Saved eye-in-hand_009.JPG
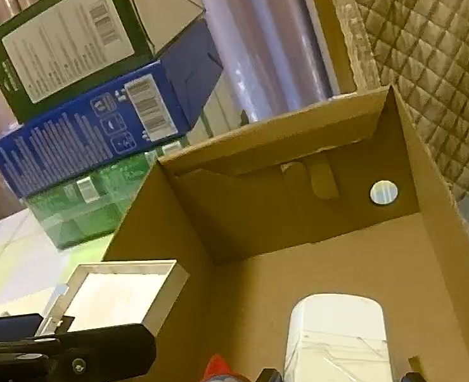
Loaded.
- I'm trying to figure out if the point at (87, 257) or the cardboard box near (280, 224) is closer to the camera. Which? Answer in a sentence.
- In the comparison between the point at (87, 257) and the cardboard box near (280, 224), the closer to the camera is the cardboard box near (280, 224).
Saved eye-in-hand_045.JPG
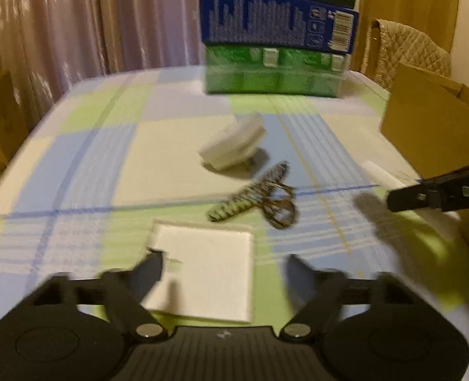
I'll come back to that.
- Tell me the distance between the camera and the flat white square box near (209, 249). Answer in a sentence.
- Seen from the camera, the flat white square box near (209, 249) lies at a depth of 20.8 cm.
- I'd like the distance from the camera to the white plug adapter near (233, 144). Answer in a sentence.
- The camera is separated from the white plug adapter near (233, 144) by 23.9 cm.
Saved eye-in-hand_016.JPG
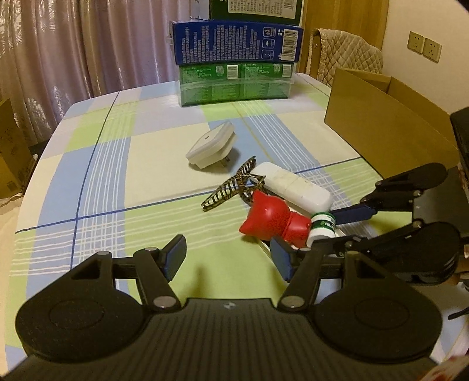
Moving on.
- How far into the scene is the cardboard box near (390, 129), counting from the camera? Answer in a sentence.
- The cardboard box near (390, 129) appears at a camera distance of 26.6 cm.
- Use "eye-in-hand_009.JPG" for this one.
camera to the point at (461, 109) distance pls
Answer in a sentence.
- The image puts the point at (461, 109) at a depth of 62.5 cm.
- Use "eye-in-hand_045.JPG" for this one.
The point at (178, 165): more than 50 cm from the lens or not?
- No
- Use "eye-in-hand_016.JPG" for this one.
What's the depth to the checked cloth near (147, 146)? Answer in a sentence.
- The estimated depth of the checked cloth near (147, 146) from the camera is 34.5 cm.
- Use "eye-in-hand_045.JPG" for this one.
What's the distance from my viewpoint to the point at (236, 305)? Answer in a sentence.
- The range from the camera to the point at (236, 305) is 17.2 cm.
